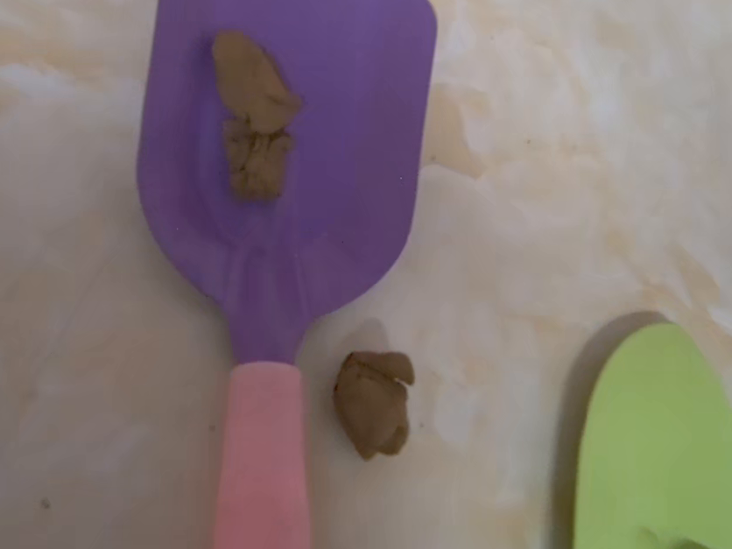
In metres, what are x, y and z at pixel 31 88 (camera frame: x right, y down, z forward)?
(-0.080, -0.041, 0.134)

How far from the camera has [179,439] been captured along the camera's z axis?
13.1cm

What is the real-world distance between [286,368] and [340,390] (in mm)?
18

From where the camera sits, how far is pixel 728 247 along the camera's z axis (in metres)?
0.238

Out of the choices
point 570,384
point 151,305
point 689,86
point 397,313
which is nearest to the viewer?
point 151,305

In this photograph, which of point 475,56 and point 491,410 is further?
point 475,56

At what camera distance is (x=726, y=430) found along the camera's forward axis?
0.204 m

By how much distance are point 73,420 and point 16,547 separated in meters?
0.025

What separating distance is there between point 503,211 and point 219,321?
0.098 metres

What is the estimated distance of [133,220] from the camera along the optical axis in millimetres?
139

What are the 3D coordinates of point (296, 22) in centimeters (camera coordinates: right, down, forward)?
(-1.9, -6.1, 15.4)

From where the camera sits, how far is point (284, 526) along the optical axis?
0.387 feet

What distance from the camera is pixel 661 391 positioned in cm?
19.6

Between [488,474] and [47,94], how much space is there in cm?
14.7

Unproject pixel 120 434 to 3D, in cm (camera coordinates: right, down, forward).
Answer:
(-5.5, 3.3, 12.5)

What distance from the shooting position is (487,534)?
0.161 metres

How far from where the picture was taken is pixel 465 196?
0.612 feet

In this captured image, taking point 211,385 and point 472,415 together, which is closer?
point 211,385

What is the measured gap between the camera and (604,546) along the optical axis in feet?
0.562

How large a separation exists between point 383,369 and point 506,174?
0.082 meters

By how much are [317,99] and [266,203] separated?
0.096ft

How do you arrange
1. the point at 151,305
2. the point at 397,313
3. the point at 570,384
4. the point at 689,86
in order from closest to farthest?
1. the point at 151,305
2. the point at 397,313
3. the point at 570,384
4. the point at 689,86

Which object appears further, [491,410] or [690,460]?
[690,460]
